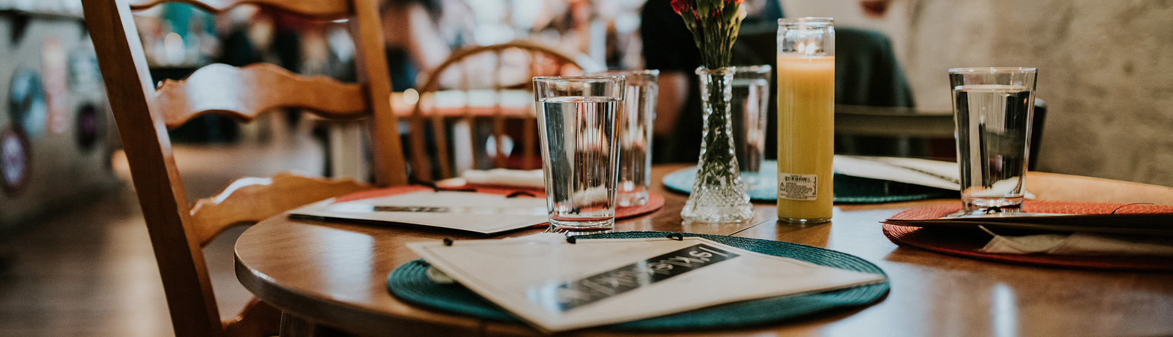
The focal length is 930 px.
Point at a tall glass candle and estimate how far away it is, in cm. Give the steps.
Pixel: (806, 119)
Opposite edges: (803, 222), (806, 18)
Apparent span = sqrt((806 - 803)**2 + (222 - 18)**2) = 204 px
Real span ~ 20.1 cm
Distance = focal length * real span / apparent span = 930 * 20.1 / 204 = 91.6 cm
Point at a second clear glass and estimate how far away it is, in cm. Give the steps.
Pixel: (580, 149)
Opposite edges: (577, 76), (581, 231)
Apparent span = sqrt((581 - 577)**2 + (231 - 76)**2) = 155 px
Real span ~ 13.8 cm
Distance = focal length * real span / apparent span = 930 * 13.8 / 155 = 82.8 cm
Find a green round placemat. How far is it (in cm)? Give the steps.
Pixel: (841, 187)
Opposite edges: (663, 180), (956, 194)
Apparent span = sqrt((956 - 663)**2 + (194 - 180)**2) = 293 px
Real span ~ 36.2 cm
Distance = focal length * real span / apparent span = 930 * 36.2 / 293 = 114.9 cm
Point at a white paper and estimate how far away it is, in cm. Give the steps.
Pixel: (439, 209)
Opposite edges: (291, 212), (547, 214)
Apparent span = sqrt((547 - 291)**2 + (214 - 212)**2) = 256 px
Real span ~ 27.5 cm
Distance = focal length * real span / apparent span = 930 * 27.5 / 256 = 99.9 cm
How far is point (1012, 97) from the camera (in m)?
0.841
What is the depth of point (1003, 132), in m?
0.849
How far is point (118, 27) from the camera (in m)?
0.945
